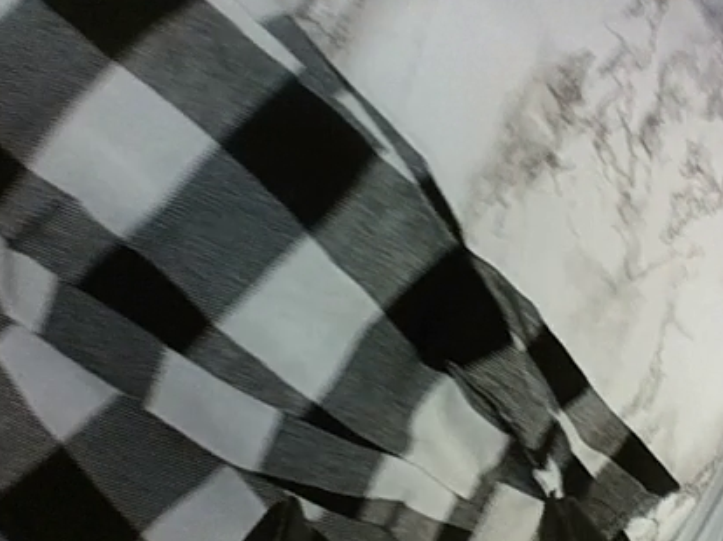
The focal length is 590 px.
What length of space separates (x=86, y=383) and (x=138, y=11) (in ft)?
0.389

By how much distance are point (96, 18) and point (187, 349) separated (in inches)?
4.27

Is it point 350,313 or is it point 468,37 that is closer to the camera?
point 350,313

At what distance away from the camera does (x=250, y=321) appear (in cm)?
18.2

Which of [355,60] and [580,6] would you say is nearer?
[355,60]

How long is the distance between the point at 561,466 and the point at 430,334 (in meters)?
0.080

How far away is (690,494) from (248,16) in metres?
0.305

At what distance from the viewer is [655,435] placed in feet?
0.838

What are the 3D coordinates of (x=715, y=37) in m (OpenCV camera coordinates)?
(0.218, -0.142, 0.298)

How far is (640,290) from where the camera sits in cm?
25.7

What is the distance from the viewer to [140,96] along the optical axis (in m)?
0.167

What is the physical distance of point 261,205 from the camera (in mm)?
180

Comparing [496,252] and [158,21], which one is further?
[496,252]

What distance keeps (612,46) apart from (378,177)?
16.2 cm

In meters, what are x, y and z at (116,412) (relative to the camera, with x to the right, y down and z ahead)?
(-0.078, 0.046, 0.174)

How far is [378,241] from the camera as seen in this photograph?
0.195 metres

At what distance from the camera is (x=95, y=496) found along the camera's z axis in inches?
6.71

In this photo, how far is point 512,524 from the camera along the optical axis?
21.4cm

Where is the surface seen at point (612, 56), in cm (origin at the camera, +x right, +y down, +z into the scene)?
(12.5, -10.7, 26.3)

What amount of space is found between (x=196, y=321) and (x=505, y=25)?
18.2 cm

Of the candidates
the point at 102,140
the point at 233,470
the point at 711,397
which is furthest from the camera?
the point at 711,397

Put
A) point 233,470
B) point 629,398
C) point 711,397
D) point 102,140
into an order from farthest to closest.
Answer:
point 711,397 → point 629,398 → point 233,470 → point 102,140

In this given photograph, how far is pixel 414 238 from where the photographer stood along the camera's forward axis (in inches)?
7.84
